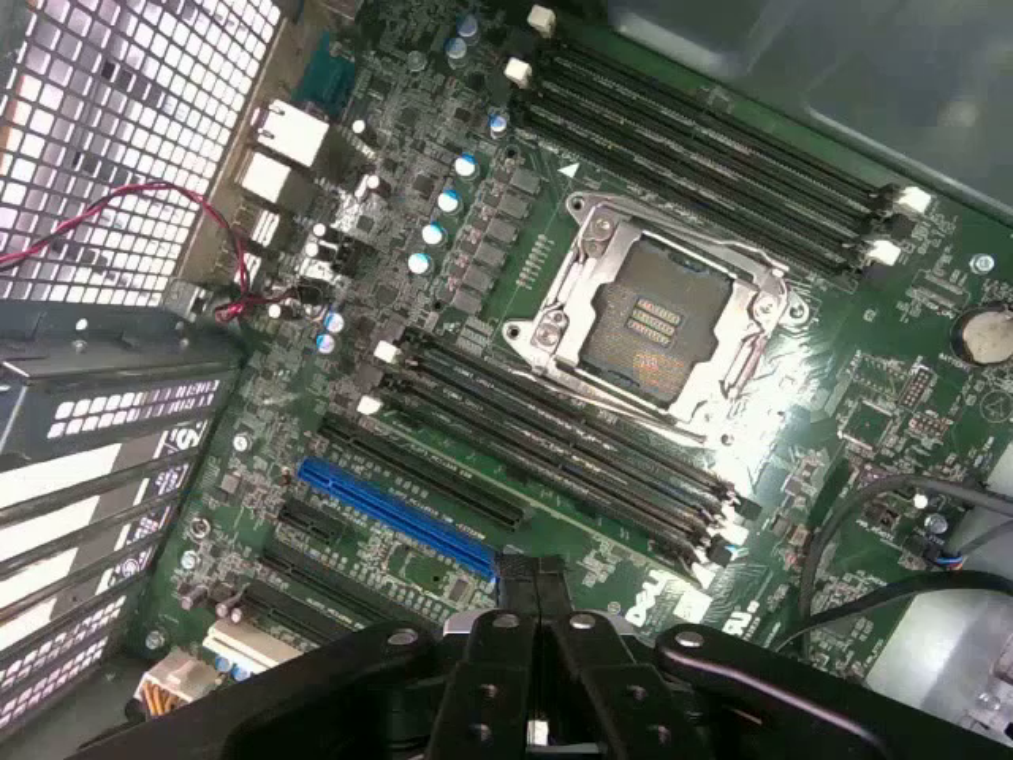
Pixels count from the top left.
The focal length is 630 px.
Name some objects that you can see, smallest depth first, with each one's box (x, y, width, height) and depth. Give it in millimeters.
black cable: [798, 473, 215, 151], 286 mm
black cable: [774, 570, 239, 81], 289 mm
black PCIe slot: [549, 40, 331, 167], 293 mm
black PCIe slot: [538, 71, 331, 174], 297 mm
black RAM slot: [527, 97, 323, 169], 301 mm
black PCIe slot: [522, 100, 330, 174], 301 mm
blue capacitor: [457, 13, 23, 33], 306 mm
black PCIe slot: [415, 353, 305, 160], 307 mm
black PCIe slot: [408, 329, 326, 171], 307 mm
black PCIe slot: [397, 372, 311, 165], 309 mm
green computer motherboard: [131, 0, 882, 659], 309 mm
black PCIe slot: [383, 386, 313, 168], 312 mm
black PCIe slot: [320, 415, 207, 115], 316 mm
blue PCIe slot: [298, 458, 196, 122], 321 mm
black PCIe slot: [260, 537, 174, 92], 323 mm
black RAM slot: [277, 497, 71, 46], 323 mm
black PCIe slot: [242, 580, 108, 66], 324 mm

